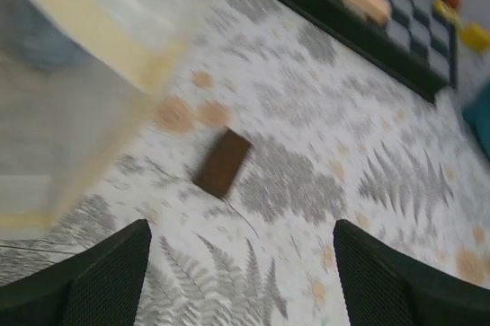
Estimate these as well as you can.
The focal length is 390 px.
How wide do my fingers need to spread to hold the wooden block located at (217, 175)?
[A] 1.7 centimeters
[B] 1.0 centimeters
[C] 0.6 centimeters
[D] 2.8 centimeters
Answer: [D]
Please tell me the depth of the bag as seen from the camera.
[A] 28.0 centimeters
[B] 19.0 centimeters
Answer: [A]
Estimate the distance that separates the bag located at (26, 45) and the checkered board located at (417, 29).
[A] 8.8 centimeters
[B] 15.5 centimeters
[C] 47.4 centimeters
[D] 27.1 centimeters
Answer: [C]
